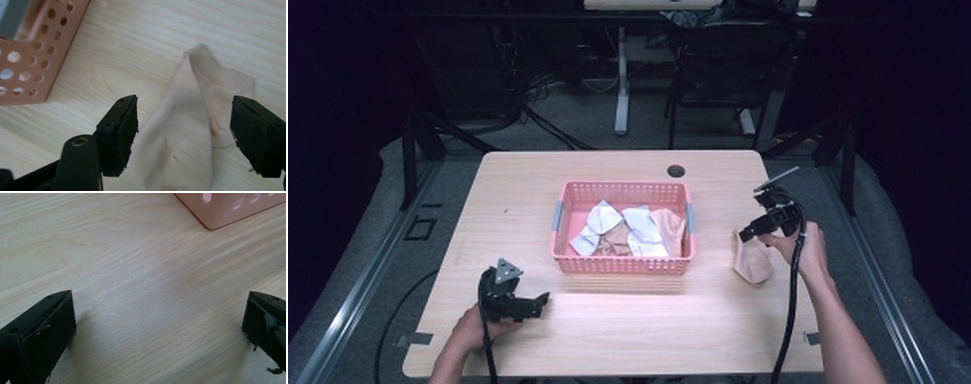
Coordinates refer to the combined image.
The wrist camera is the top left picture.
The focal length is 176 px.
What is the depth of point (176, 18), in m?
0.177
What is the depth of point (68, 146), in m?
0.064
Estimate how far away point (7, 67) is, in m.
0.134
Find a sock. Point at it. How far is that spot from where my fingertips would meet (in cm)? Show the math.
Where the fingertips would meet: pixel (182, 107), depth ≈ 11.2 cm
Sock: pixel (188, 161), depth ≈ 17.1 cm
Ahead = object depth - fingertip depth = 17.1 - 11.2 = 5.9 cm
Right of the fingertips ≈ 1.0 cm
Down from the fingertips ≈ 5.6 cm
Straight-line distance = √(ahead² + right² + down²) = √(5.9² + 1.0² + 5.6²) = 8.2 cm
